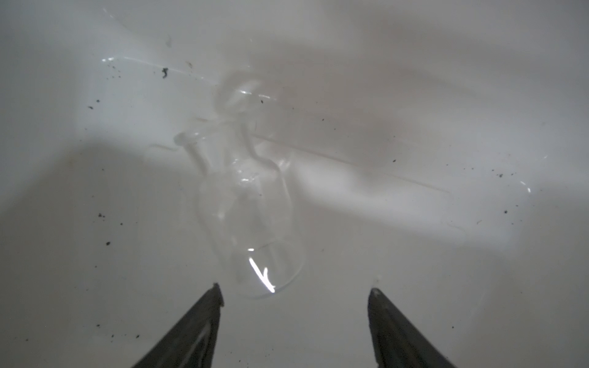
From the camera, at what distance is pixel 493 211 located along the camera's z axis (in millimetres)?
133

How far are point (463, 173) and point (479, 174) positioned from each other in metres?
0.011

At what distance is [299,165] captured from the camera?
122 mm

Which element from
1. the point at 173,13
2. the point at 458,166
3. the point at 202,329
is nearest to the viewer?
the point at 202,329

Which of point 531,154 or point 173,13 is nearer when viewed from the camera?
point 173,13

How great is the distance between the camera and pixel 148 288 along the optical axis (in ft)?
0.457

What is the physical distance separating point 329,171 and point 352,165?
0.55 inches

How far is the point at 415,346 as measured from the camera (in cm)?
6.2

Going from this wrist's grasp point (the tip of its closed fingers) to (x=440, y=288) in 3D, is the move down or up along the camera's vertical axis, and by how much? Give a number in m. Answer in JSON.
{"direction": "down", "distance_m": 0.019}

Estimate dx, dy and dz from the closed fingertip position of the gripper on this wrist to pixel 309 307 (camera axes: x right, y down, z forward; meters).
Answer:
(0.012, 0.031, 0.052)

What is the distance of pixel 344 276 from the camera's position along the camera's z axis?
0.141 metres

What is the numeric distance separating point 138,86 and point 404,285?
0.201 meters

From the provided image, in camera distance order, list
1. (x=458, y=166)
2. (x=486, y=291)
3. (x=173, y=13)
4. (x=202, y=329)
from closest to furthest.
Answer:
(x=202, y=329)
(x=173, y=13)
(x=458, y=166)
(x=486, y=291)

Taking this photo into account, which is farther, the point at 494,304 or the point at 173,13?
the point at 494,304

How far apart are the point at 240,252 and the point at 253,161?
57mm

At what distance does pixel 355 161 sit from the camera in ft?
0.401

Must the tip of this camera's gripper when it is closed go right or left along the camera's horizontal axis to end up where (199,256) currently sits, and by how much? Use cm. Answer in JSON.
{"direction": "left", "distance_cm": 6.0}

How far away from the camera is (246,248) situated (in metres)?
0.134

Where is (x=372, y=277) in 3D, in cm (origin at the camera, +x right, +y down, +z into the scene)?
(5.5, 6.1, 14.2)

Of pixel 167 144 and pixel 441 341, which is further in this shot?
pixel 441 341

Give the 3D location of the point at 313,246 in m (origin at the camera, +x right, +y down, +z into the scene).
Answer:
(0.013, 0.039, 0.135)

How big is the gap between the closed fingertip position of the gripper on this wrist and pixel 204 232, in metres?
0.070

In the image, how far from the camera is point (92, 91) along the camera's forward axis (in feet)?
0.359

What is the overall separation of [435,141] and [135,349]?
0.244m

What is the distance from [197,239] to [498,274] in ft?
0.688

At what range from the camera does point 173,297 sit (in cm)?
14.1

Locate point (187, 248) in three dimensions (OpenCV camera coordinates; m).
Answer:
(-0.068, 0.039, 0.133)
